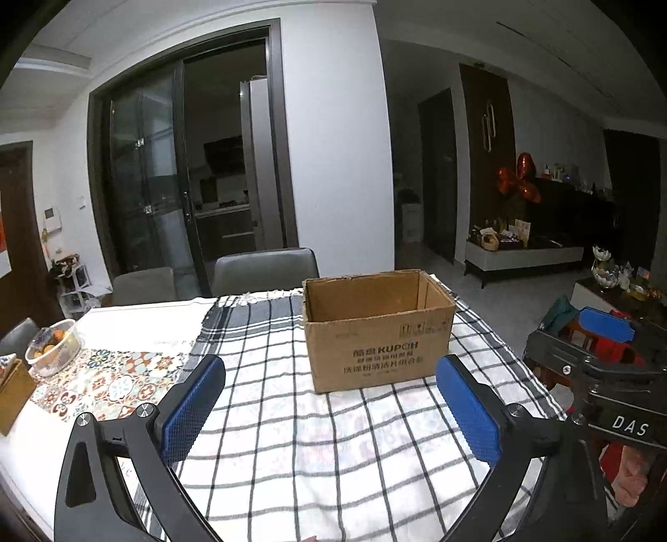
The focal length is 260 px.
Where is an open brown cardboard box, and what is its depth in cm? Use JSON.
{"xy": [377, 333], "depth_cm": 36.1}
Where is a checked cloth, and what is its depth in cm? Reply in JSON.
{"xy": [291, 450], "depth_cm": 30.9}
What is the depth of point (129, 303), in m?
0.800
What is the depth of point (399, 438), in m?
0.315
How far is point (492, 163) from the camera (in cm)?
201.9
